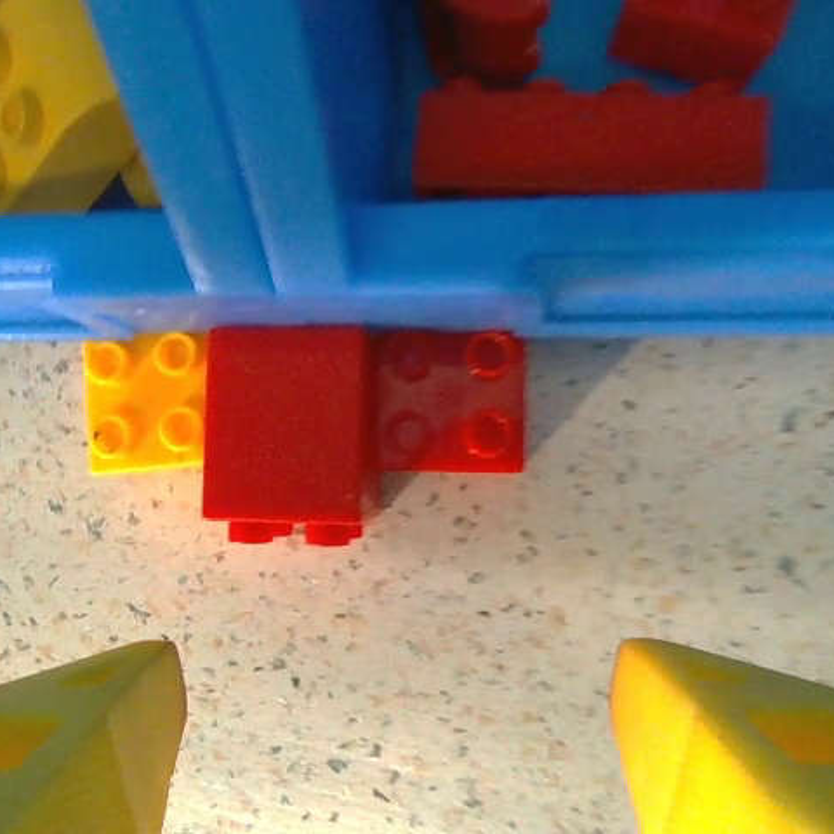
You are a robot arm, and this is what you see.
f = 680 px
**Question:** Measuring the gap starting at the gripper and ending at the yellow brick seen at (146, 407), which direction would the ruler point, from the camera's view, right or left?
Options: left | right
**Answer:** left

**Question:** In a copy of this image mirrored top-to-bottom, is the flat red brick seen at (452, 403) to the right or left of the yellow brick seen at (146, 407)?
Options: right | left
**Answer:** right

